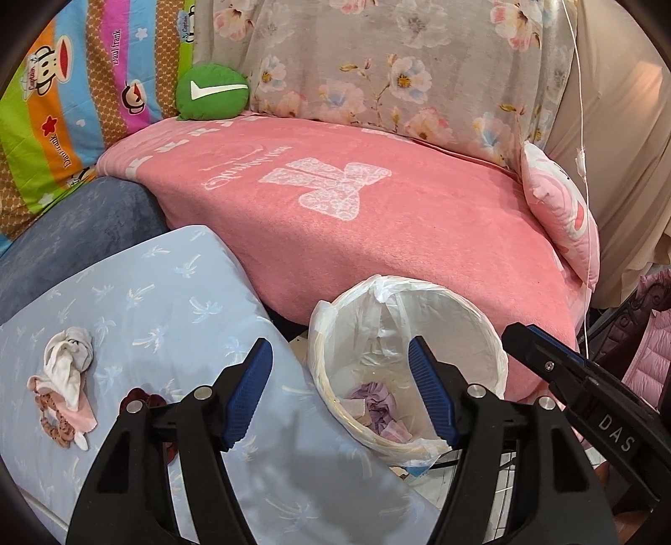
Query: hey which is further back, the pink blanket at (378, 235) or the point at (177, 349)
(A) the pink blanket at (378, 235)
(B) the point at (177, 349)
Result: A
Query: Of the pale-blue cushion at (176, 294) and the point at (206, 358), which has the smaller depth?
(A) the pale-blue cushion at (176, 294)
(B) the point at (206, 358)
Result: B
Query: Range to the point at (217, 168)?
(A) 1.523 metres
(B) 0.495 metres
(C) 0.868 metres
Result: B
Query: Give the 3D distance separating the pink blanket at (378, 235) and the pale-blue cushion at (176, 294).
(A) 0.453 metres
(B) 0.313 metres
Result: B
Query: Looking at this photo, what's the depth of the point at (203, 356)?
(A) 1.190 metres
(B) 2.568 metres
(C) 0.256 metres
(D) 0.551 metres
Result: C
Query: In terms of depth, which comes first from the camera: the point at (132, 360) or the point at (487, 283)?
(A) the point at (132, 360)
(B) the point at (487, 283)
Result: A
Query: What's the camera's distance to the point at (370, 292)?
(A) 0.348 metres
(B) 0.757 metres
Result: A
